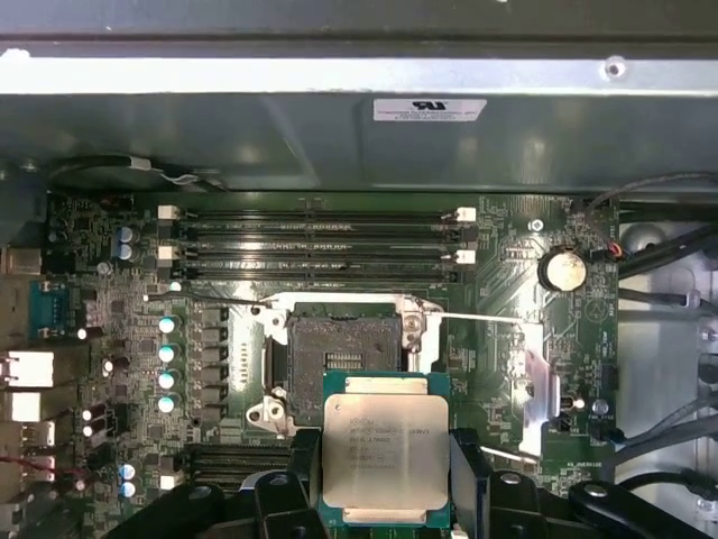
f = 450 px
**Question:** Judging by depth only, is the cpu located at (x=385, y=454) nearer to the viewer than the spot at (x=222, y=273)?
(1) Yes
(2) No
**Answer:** 1

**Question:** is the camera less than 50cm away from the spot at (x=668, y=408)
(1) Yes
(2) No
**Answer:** 1

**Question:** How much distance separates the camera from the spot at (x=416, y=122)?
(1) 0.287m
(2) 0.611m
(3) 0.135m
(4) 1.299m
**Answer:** 3

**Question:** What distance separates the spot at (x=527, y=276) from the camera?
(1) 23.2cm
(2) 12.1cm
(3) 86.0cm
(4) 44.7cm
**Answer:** 1

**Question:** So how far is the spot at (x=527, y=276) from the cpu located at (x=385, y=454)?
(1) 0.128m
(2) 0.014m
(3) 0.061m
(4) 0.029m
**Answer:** 1

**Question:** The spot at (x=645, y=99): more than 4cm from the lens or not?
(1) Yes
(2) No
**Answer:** 1

